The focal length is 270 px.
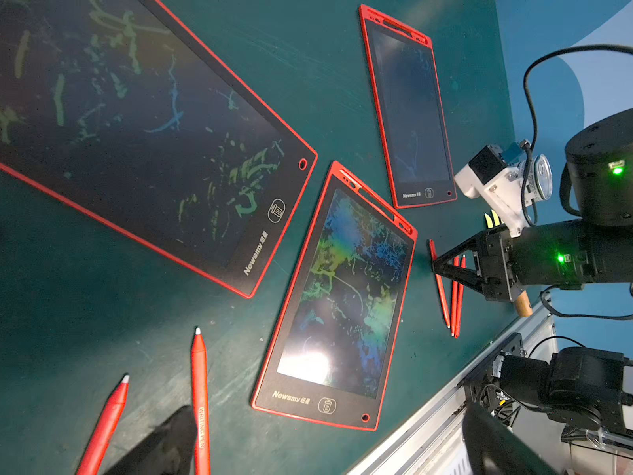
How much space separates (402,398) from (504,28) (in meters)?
0.690

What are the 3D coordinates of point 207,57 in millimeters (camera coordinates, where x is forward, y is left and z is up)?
(213, 81, 126)

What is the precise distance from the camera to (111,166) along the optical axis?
0.173 metres

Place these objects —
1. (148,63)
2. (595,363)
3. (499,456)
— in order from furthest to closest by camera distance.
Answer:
(595,363), (148,63), (499,456)

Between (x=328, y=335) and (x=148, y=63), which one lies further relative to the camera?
(x=328, y=335)

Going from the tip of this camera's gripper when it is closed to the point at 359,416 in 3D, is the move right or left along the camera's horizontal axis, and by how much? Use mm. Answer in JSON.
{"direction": "right", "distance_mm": 38}

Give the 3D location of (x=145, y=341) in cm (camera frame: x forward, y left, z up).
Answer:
(17.0, 10.7, -6.1)

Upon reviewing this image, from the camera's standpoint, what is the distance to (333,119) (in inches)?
10.87

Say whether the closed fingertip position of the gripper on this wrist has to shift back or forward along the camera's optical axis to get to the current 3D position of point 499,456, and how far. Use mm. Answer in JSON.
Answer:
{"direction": "back", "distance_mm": 26}

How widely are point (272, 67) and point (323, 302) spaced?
200 millimetres

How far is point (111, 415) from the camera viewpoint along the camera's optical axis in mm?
156

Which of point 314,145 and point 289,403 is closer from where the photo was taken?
point 289,403

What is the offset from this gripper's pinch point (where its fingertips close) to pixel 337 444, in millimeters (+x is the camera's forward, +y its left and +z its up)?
(143, -15, -123)

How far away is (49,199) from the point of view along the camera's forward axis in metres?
0.156

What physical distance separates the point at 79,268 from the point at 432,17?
1.657 ft

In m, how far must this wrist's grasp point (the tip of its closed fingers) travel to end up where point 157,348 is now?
0.135

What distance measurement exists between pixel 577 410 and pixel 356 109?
429 millimetres

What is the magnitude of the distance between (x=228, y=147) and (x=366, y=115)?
164 millimetres

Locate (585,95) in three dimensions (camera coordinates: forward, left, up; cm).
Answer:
(48.8, -50.5, 24.8)

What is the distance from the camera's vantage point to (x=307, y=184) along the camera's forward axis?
0.250 metres

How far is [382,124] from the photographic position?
1.032 feet

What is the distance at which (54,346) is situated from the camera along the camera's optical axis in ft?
0.487

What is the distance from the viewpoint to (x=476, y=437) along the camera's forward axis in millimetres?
77

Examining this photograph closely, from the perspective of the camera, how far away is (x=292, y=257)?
9.14 inches

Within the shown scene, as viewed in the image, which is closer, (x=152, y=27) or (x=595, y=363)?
(x=152, y=27)

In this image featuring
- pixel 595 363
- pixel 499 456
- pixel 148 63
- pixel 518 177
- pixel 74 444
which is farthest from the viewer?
pixel 595 363

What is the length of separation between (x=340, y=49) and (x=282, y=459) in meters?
0.366
